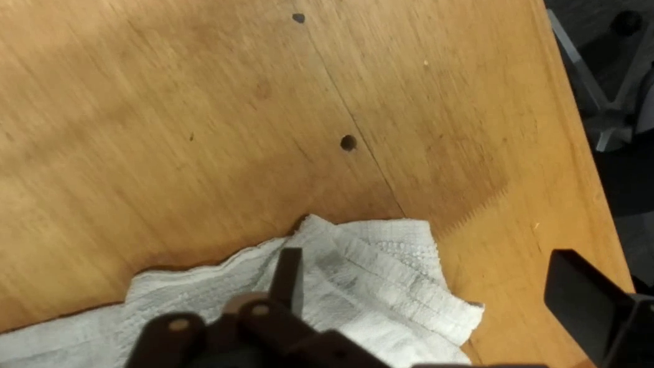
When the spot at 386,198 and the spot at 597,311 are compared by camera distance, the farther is the spot at 386,198.
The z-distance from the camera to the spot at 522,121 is 28.8 centimetres.
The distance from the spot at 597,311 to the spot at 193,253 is 18.4 centimetres.
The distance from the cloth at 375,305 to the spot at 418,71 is 13.4 centimetres.
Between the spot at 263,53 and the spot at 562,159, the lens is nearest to the spot at 263,53.
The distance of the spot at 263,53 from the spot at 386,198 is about 10.6 centimetres.
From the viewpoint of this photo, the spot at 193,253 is 23.9 centimetres away.
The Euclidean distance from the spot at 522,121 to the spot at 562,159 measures 4.4 centimetres.
